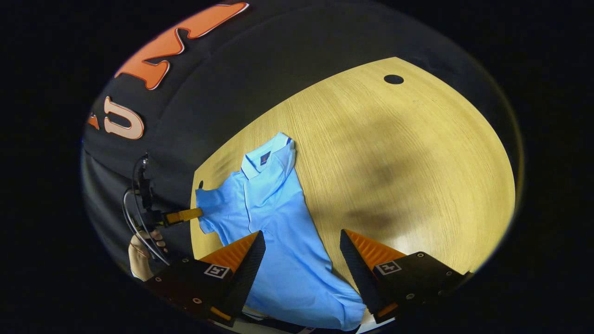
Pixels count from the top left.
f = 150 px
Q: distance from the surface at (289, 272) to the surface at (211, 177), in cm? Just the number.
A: 51.4
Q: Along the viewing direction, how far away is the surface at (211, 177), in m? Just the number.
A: 0.554
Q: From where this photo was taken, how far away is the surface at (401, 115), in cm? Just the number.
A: 22.3
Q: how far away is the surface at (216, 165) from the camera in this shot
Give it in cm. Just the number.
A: 56.0
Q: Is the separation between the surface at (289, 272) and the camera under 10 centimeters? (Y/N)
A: N
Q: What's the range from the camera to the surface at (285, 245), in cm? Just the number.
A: 25.2
